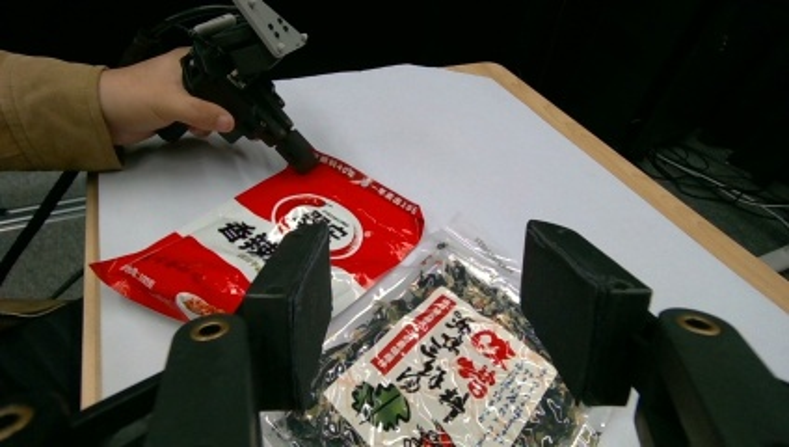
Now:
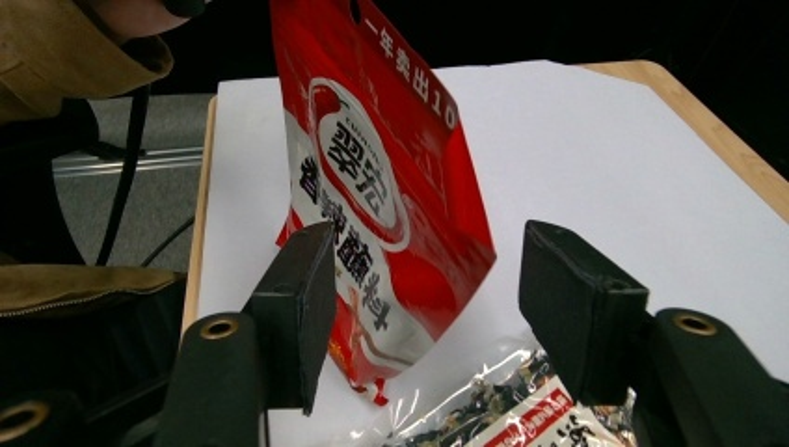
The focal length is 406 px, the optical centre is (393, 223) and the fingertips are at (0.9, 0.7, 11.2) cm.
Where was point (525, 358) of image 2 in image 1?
[413, 278]
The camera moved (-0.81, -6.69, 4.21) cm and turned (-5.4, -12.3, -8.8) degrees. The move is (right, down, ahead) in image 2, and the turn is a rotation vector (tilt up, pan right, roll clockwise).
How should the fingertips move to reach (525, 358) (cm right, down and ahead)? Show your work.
Same point in image 1: (413, 278)
Lens distortion: small
Corrected for the turn = (413, 278) rotated by (5.4, 12.3, 8.8) degrees = (496, 250)
Shift in y = 250 - 358 = -108 px
Pixels from centre = 250 - 223 = 27 px
Depth = (focal length · move down - pixels from centre · move ahead) / shift = (406 · (-6.69) - 27 · 4.21) / (-108) = (-2716.14 - 113.67) / (-108) = -2829.81 / (-108) = 26.2 cm
Right of the camera = (x - centre x) · depth / focal length = (525 - 393) · 26.2 / 406 = 8.5 cm
Down from the camera = (y - centre y) · depth / focal length = (358 - 223) · 26.2 / 406 = 8.7 cm
Offset = (right, down, depth) - fingertips = (8.5, 8.7, 26.2) - (0.9, 0.7, 11.2) = (7.6, 8.0, 15.0) cm
Between the fingers? no
